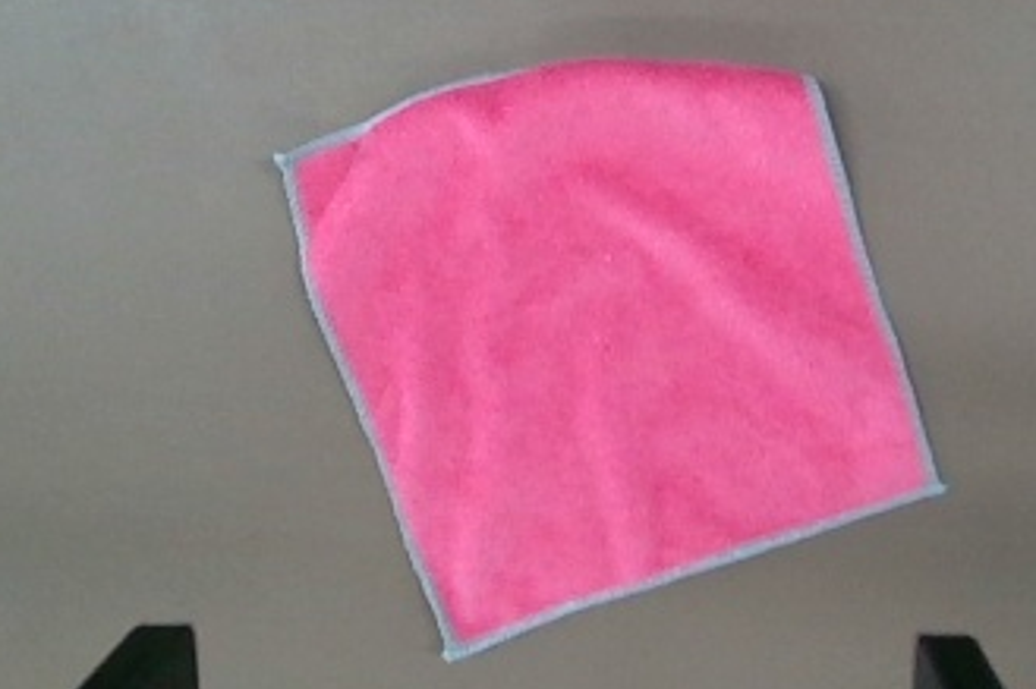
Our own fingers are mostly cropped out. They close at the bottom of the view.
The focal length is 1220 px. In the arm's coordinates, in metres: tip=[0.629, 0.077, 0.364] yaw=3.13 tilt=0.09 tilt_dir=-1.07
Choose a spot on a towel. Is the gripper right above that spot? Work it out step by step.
Towel: pixel (593, 291)
Where the gripper would land: (652, 319)
Error right in the image ≈ -0.025 m
Error up in the image ≈ 0.013 m
Image right, in the arm's axes = (cos(yaw), sin(yaw)) = (cos(3.13), sin(3.13)) = (-1.000, 0.012)
Image up, in the arm's axes = (-sin(yaw), cos(yaw)) = (-0.012, -1.000)
Move = error right × image right + error up × image up = -0.025 × (-1.000, 0.012) + 0.013 × (-0.012, -1.000) = (0.025, -0.013) m
New position = tip + move = (0.629, 0.077) + (0.025, -0.013) = (0.654, 0.064) m
Distance to move = √(0.025² + (-0.013)²) = 0.028 m
Lined up (within 0.02 m)? 0.028 ≥ 0.02, so no
